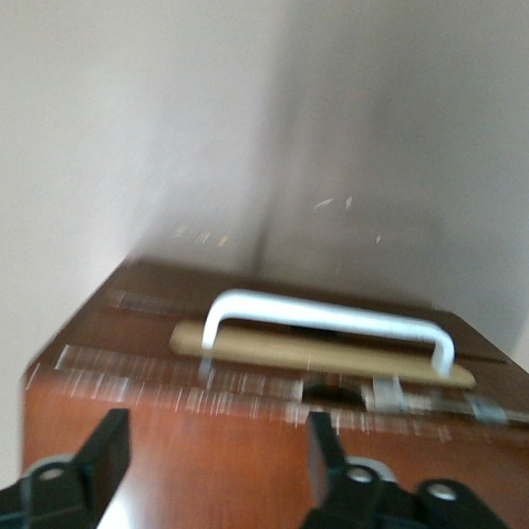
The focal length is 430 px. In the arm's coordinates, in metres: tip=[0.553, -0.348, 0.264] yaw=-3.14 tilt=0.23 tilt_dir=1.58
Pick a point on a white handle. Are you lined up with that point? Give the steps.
White handle: pixel (236, 302)
Where the gripper would land: (228, 312)
Error right in the picture ~ 0.005 m
Error up in the picture ~ 0.006 m
Picture right, in the arm's axes = (cos(yaw), sin(yaw)) = (cos(-3.14), sin(-3.14)) = (-1.000, -0.002)
Picture up, in the arm's axes = (-sin(yaw), cos(yaw)) = (0.002, -1.000)
Move = error right * picture right + error up * picture up = 0.005 * (-1.000, -0.002) + 0.006 * (0.002, -1.000) = (-0.005, -0.006) m
Target = tip + move = (0.553, -0.348) + (-0.005, -0.006) = (0.548, -0.354) m
Length of the move = sqrt((-0.005)**2 + (-0.006)**2) = 0.008 m
Lined up (within 0.02 m)? 0.008 < 0.02, so yes
